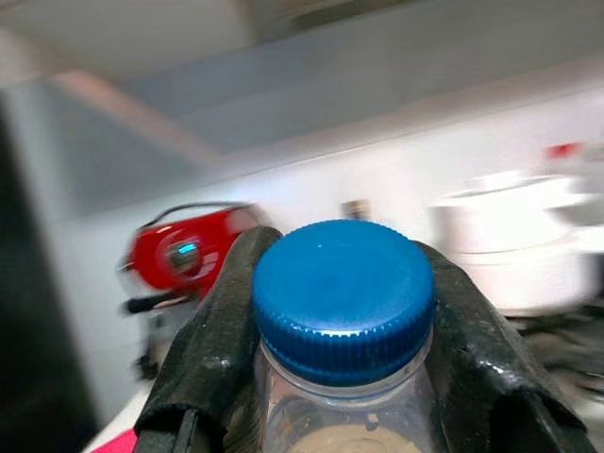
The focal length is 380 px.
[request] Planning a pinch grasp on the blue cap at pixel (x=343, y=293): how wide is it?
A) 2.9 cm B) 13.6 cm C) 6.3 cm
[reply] A) 2.9 cm
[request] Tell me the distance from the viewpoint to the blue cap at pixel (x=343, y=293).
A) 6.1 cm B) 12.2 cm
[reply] A) 6.1 cm
